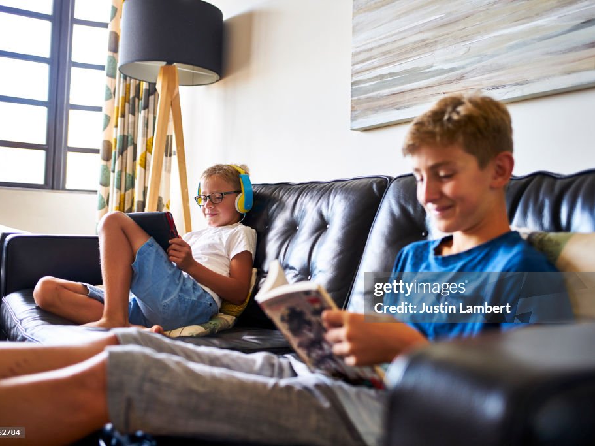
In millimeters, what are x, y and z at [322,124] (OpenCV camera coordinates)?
(113, -438, 2445)

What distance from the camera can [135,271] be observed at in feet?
5.63

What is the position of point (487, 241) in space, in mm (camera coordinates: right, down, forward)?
(343, 33, 993)

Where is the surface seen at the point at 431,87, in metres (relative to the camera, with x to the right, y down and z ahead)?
(0.46, -0.46, 1.87)

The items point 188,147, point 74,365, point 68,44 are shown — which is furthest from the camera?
point 68,44

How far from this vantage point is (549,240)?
3.38 ft

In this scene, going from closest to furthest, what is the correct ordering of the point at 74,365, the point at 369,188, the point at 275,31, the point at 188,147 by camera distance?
the point at 74,365 < the point at 369,188 < the point at 275,31 < the point at 188,147

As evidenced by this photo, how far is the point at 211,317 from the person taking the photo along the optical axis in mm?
1818

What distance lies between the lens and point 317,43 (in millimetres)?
2496

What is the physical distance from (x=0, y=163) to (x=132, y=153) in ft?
3.39

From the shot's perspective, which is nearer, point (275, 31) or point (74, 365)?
point (74, 365)

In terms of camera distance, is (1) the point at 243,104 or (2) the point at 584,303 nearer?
(2) the point at 584,303

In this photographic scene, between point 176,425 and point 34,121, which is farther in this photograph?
point 34,121

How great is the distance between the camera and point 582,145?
1507 millimetres

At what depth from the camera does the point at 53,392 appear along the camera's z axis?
78 centimetres

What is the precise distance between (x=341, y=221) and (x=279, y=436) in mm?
987

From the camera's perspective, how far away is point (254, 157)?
292 cm

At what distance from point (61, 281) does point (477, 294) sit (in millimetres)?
1426

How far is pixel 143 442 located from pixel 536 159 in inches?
53.4

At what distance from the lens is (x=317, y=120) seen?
2478 millimetres

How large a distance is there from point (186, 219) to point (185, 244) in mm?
1412

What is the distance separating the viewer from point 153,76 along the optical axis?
330cm

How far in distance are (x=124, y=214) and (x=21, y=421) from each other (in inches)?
42.1
